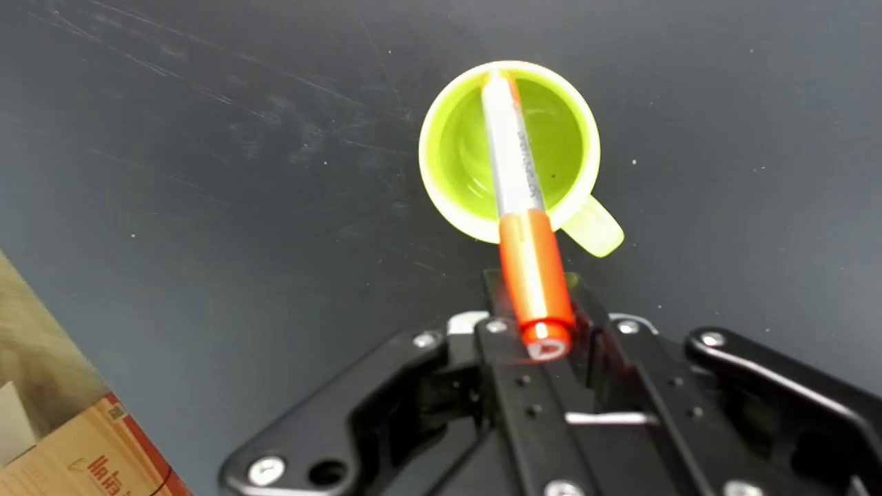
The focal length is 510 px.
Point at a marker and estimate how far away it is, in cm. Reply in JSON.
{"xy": [513, 152], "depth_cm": 18.4}
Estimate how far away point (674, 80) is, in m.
0.30
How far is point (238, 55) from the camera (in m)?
0.35
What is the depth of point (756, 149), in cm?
30.4
